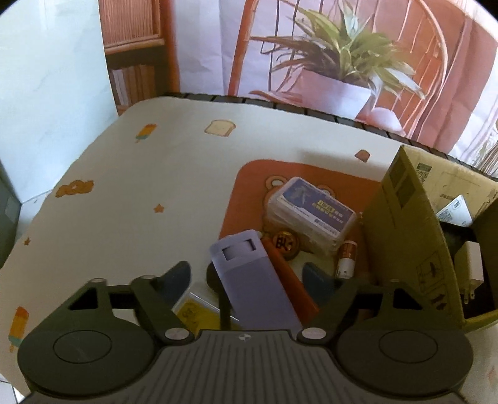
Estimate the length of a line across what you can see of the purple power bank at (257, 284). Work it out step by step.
Real size ≈ 4.0 cm
Opposite edges: (228, 298), (277, 275)
Size in the image = √((277 − 228)² + (298 − 275)²) = 54 px
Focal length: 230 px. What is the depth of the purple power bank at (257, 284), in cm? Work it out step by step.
Distance = focal length × real size / size in the image = 230 × 4.0 / 54 = 17.0 cm
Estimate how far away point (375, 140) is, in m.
0.373
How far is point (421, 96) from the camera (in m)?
0.335
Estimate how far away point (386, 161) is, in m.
0.331
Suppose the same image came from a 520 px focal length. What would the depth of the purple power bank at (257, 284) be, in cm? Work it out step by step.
Distance = focal length × real size / size in the image = 520 × 4.0 / 54 = 38.5 cm
